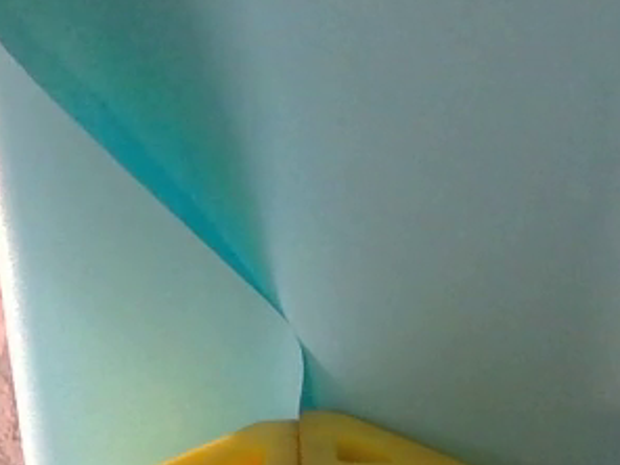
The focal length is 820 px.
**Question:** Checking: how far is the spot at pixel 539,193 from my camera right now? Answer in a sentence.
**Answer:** From where the picture was taken, the spot at pixel 539,193 is about 7.6 centimetres away.

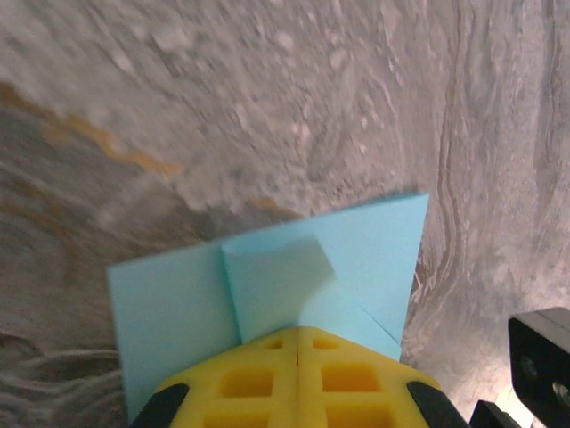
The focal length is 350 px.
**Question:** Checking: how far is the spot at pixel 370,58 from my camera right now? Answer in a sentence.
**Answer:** From where the picture was taken, the spot at pixel 370,58 is about 8.6 centimetres away.

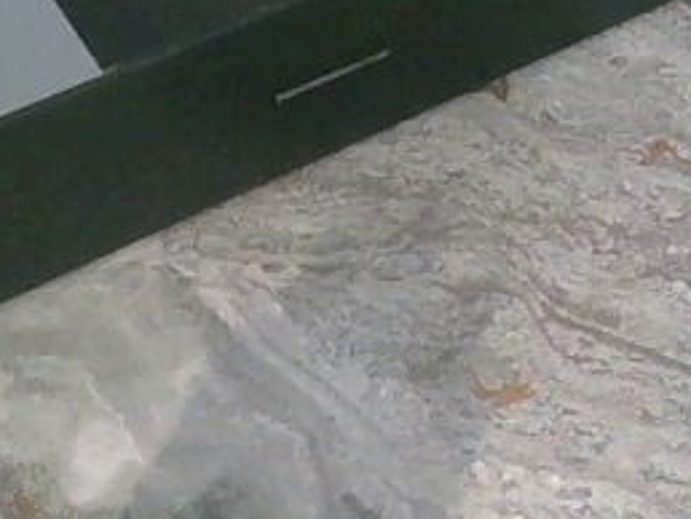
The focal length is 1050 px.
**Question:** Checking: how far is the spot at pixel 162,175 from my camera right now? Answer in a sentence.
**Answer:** From where the picture was taken, the spot at pixel 162,175 is about 18.3 centimetres away.

